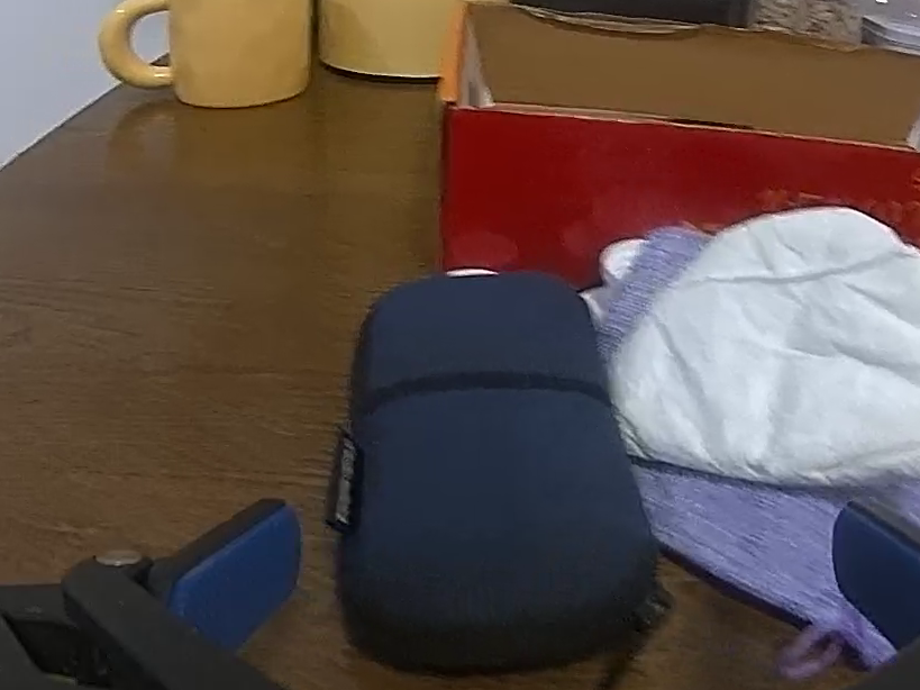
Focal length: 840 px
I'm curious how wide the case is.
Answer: 7.1 centimetres
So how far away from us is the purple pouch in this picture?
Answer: 20.1 centimetres
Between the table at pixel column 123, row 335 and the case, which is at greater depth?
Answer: the table
